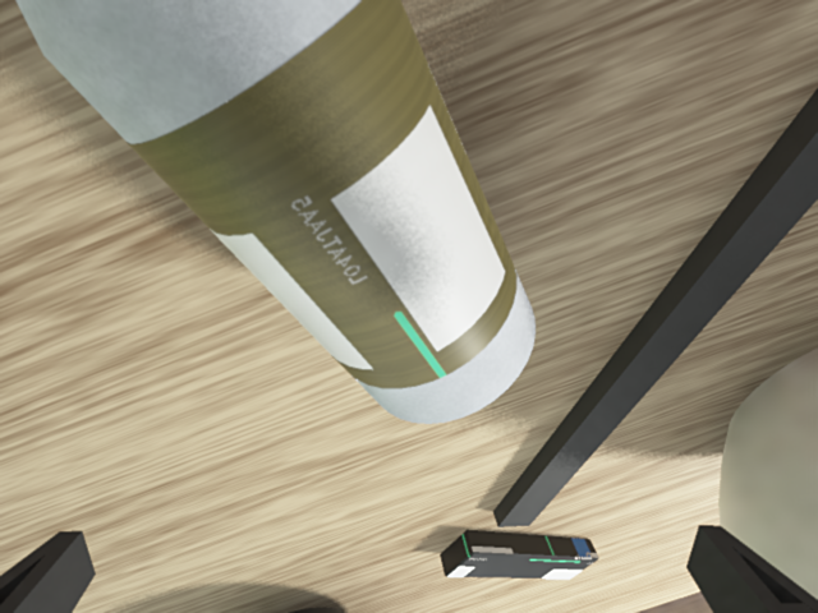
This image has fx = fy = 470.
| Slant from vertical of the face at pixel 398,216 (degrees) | 71° |
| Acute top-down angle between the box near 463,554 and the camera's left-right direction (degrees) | 30° |
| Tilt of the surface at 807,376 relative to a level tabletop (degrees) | 48° |
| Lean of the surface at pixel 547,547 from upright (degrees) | 0° |
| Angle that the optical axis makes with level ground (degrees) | 49° |
